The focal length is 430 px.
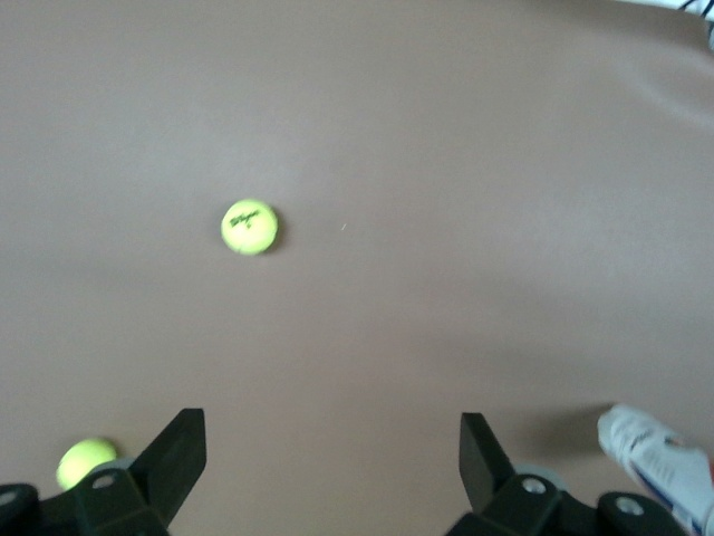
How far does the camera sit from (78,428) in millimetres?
645

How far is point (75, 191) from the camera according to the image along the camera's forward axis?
1.979ft

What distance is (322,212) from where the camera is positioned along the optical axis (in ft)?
1.955

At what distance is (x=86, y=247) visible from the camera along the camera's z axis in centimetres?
61.2

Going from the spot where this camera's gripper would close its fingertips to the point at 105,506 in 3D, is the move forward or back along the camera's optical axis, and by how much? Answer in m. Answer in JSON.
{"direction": "back", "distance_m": 0.069}

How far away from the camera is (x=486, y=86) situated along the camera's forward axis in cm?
57.0

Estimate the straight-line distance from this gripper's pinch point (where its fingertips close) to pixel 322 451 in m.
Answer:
0.515

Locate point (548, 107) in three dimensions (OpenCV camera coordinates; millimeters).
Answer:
(250, -219, 571)

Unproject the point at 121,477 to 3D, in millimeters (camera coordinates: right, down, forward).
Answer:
(-60, 51, 107)

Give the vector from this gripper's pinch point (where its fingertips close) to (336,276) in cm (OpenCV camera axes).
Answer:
(-2.3, -5.7, 44.1)

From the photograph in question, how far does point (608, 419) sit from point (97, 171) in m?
0.790

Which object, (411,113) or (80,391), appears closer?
(411,113)

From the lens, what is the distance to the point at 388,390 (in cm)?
62.2

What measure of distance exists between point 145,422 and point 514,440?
21.49 inches

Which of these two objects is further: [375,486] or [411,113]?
[375,486]

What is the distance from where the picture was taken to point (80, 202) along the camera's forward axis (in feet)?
1.985

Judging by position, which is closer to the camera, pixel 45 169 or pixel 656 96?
pixel 656 96

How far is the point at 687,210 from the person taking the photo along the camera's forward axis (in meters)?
0.581

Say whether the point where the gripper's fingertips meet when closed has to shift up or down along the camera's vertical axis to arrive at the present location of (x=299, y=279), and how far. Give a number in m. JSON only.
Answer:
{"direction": "up", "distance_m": 0.053}

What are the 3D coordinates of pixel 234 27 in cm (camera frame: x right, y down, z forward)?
(-16.8, -32.7, 57.2)

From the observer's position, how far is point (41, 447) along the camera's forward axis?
651 millimetres

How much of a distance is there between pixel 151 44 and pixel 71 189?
22.9 cm

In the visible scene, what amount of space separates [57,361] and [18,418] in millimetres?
112

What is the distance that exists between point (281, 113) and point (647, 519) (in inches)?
23.00

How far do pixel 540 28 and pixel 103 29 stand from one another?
0.582 m
